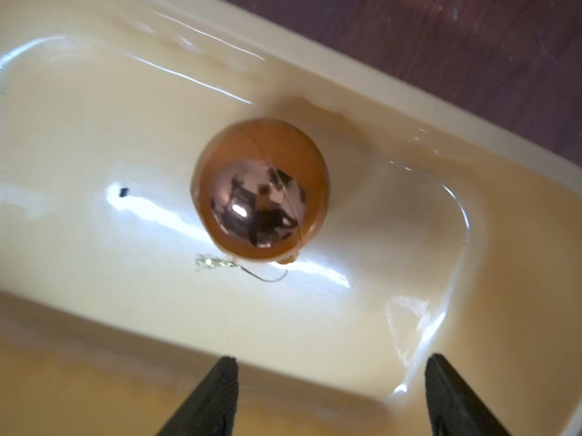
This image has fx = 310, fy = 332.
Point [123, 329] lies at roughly 166 millimeters from the camera.
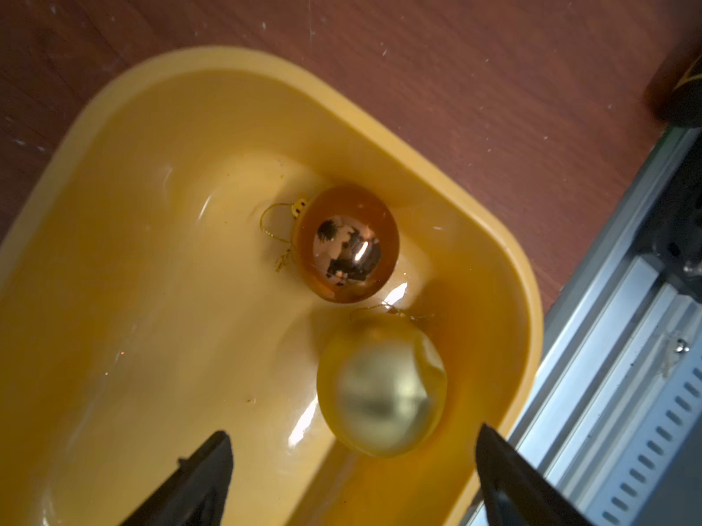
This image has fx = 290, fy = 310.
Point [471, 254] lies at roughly 118 millimeters from the camera.
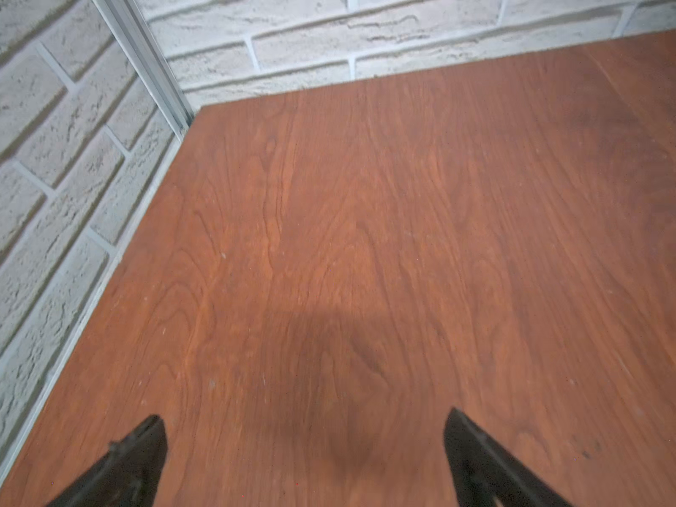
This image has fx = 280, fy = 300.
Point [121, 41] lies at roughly 349 millimeters from the camera.
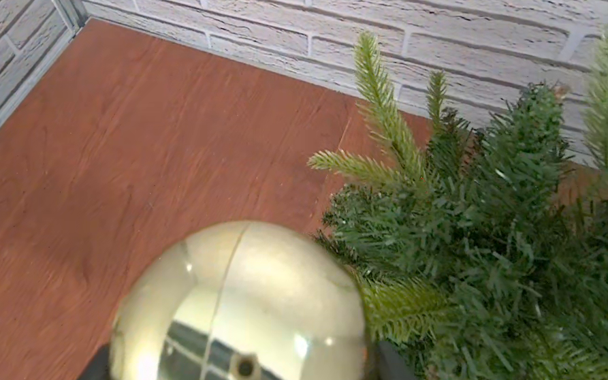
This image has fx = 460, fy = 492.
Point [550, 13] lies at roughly 496 millimeters from the camera.
